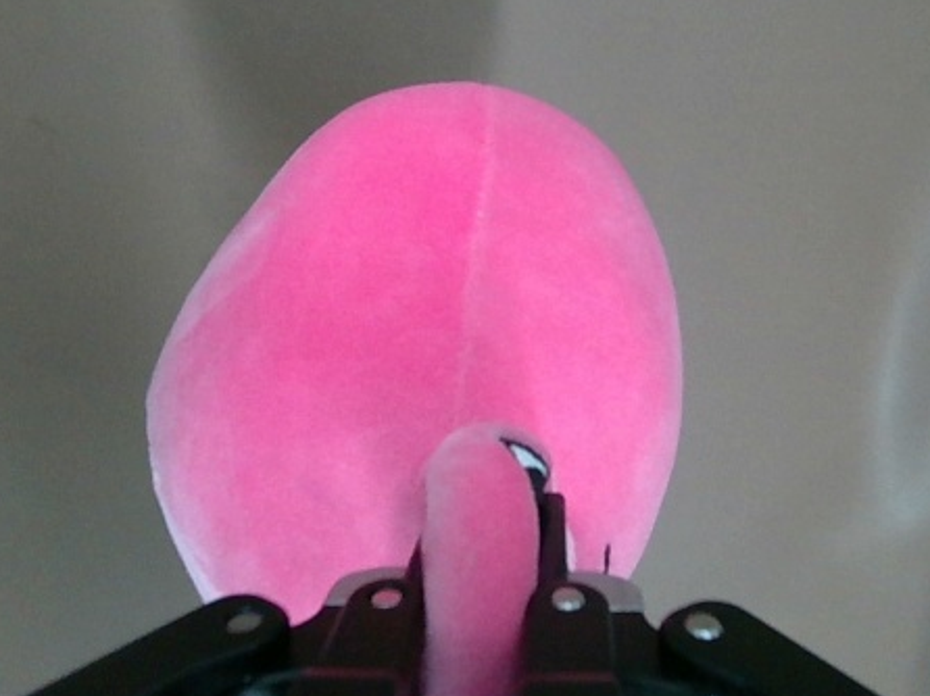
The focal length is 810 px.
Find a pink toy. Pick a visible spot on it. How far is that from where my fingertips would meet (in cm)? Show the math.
Where the fingertips would meet: pixel (500, 574), depth ~ 16.4 cm
Pink toy: pixel (441, 286), depth ~ 17.3 cm
Forward = object depth - fingertip depth = 17.3 - 16.4 = 0.9 cm
Right of the fingertips ~ -1.3 cm
Down from the fingertips ~ -5.9 cm
Straight-line distance = sqrt(forward**2 + right**2 + down**2) = sqrt(0.9**2 + (-1.3)**2 + (-5.9)**2) = 6.1 cm
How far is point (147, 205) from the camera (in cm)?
47.3
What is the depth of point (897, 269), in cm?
57.0
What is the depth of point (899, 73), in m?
0.528
